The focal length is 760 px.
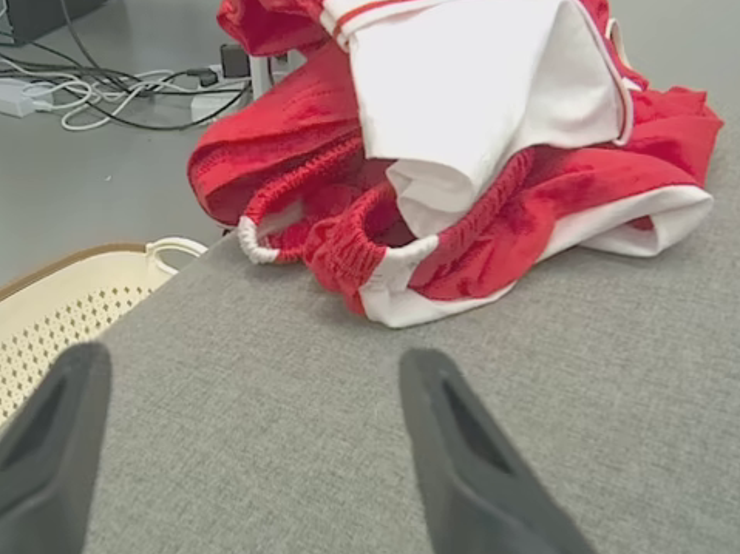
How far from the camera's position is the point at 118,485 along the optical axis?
233mm

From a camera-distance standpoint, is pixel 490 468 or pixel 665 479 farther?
pixel 665 479

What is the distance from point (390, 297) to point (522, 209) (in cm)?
6.3

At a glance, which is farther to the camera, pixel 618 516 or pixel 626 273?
pixel 626 273

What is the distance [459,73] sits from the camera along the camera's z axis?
10.90 inches

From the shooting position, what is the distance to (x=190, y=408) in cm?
25.6

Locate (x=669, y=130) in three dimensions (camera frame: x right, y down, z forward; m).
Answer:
(0.123, -0.061, 0.335)

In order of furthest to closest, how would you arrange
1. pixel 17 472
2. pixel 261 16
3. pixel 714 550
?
pixel 261 16 > pixel 714 550 > pixel 17 472

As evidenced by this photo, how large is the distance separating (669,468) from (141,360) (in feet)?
0.597

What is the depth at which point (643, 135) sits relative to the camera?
0.332m

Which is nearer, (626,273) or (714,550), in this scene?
(714,550)

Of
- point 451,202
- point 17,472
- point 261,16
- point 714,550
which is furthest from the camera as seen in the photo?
point 261,16

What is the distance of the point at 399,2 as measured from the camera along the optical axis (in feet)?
0.930

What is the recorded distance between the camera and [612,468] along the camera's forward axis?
22.0cm

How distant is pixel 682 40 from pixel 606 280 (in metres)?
0.573

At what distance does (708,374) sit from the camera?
0.805 feet

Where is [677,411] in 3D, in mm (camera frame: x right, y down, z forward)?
(90, 40, 235)

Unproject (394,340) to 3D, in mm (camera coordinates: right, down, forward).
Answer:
(8, 22, 269)

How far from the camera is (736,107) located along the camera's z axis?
400mm

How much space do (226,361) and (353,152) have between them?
101mm

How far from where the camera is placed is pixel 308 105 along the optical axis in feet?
1.061

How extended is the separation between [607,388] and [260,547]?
0.117 meters

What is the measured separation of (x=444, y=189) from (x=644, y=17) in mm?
609
